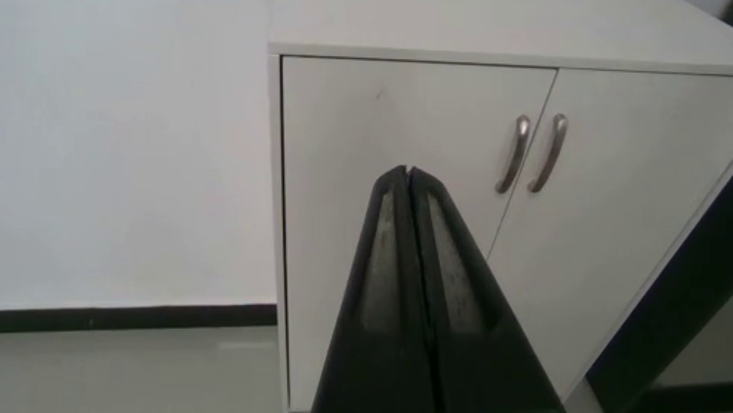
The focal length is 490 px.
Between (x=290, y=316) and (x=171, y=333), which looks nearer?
(x=290, y=316)

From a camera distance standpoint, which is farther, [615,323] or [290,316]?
[615,323]

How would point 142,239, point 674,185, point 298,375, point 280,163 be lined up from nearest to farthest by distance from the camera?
1. point 280,163
2. point 674,185
3. point 298,375
4. point 142,239

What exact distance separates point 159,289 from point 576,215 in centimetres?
85.4

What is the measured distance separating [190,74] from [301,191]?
0.359m

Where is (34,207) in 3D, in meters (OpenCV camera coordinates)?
(-0.598, 0.003, 0.863)

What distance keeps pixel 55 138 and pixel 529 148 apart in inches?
28.80

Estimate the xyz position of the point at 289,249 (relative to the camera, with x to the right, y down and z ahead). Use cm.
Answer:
(-8.8, 4.9, 55.3)

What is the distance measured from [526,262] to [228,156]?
517 mm

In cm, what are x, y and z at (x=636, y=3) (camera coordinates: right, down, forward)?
(34.8, -26.2, 61.3)

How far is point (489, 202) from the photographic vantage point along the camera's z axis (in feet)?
1.847

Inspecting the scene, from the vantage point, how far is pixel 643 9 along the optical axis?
0.599 m

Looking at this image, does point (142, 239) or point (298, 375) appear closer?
point (298, 375)

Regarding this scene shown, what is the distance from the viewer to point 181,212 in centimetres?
90.3

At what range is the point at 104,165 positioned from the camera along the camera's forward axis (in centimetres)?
81.8

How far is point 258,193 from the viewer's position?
2.922ft

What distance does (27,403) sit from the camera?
97.2 centimetres

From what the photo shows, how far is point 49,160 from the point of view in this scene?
2.634ft

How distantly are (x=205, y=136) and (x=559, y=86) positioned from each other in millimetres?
568

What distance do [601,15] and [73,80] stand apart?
736 mm

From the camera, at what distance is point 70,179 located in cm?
83.1

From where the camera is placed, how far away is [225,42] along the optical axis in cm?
70.5

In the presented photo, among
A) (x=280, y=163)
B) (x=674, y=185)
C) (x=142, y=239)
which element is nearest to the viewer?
(x=280, y=163)
